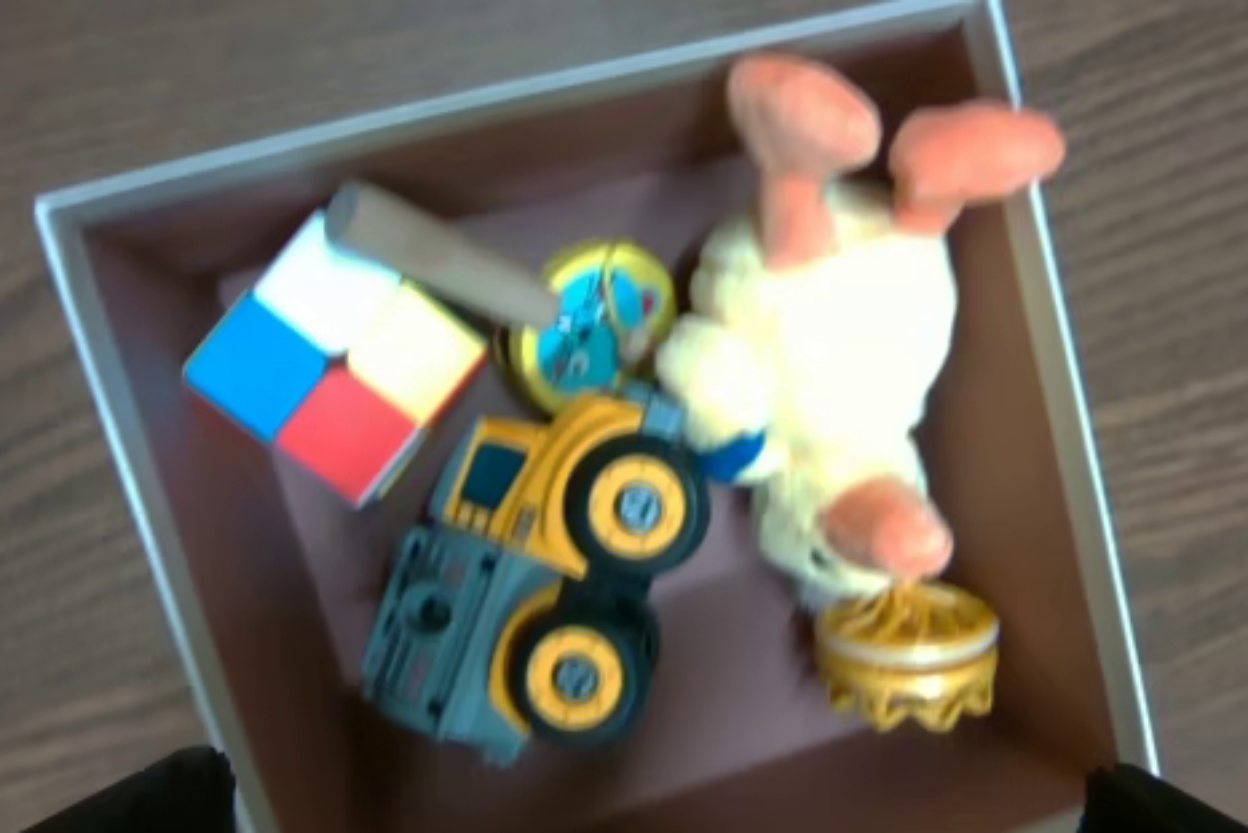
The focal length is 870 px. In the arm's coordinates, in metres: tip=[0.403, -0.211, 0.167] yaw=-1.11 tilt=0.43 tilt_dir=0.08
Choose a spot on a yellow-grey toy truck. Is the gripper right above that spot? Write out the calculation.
Yellow-grey toy truck: at (512, 646)
Going straight down, the gripper lands at: (577, 597)
Offset right in the image: about -0.015 m
Offset up in the image: about -0.013 m
Image right, in the arm's axes = (cos(yaw), sin(yaw)) = (cos(-1.11), sin(-1.11)) = (0.445, -0.896)
Image up, in the arm's axes = (-sin(yaw), cos(yaw)) = (0.896, 0.445)
Move = offset right * image right + offset up * image up = -0.015 * (0.445, -0.896) + (-0.013) * (0.896, 0.445) = (-0.018, 0.008) m
New position = tip + move = (0.403, -0.211) + (-0.018, 0.008) = (0.385, -0.203) m
Length of the move = sqrt((-0.018)^2 + 0.008^2) = 0.01970 m
Lined up (within 0.02 m)? 0.01970 < 0.02, so yes
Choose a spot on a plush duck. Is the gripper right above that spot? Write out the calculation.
Plush duck: at (804, 352)
Going straight down, the gripper lands at: (577, 597)
Offset right in the image: about 0.051 m
Offset up in the image: about 0.058 m
Image right, in the arm's axes = (cos(yaw), sin(yaw)) = (cos(-1.11), sin(-1.11)) = (0.445, -0.896)
Image up, in the arm's axes = (-sin(yaw), cos(yaw)) = (0.896, 0.445)
Move = offset right * image right + offset up * image up = 0.051 * (0.445, -0.896) + 0.058 * (0.896, 0.445) = (0.075, -0.020) m
New position = tip + move = (0.403, -0.211) + (0.075, -0.020) = (0.478, -0.231) m
Length of the move = sqrt(0.075^2 + (-0.020)^2) = 0.078 m
Lined up (within 0.02 m)? 0.078 >= 0.02, so no
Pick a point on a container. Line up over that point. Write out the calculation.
Container: at (775, 831)
Going straight down, the gripper lands at: (577, 597)
Offset right in the image: about 0.057 m
Offset up in the image: about -0.072 m
Image right, in the arm's axes = (cos(yaw), sin(yaw)) = (cos(-1.11), sin(-1.11)) = (0.445, -0.896)
Image up, in the arm's axes = (-sin(yaw), cos(yaw)) = (0.896, 0.445)
Move = offset right * image right + offset up * image up = 0.057 * (0.445, -0.896) + (-0.072) * (0.896, 0.445) = (-0.039, -0.083) m
New position = tip + move = (0.403, -0.211) + (-0.039, -0.083) = (0.364, -0.294) m
Length of the move = sqrt((-0.039)^2 + (-0.083)^2) = 0.092 m
Lined up to begin with (within 0.02 m)? 0.092 >= 0.02, so no
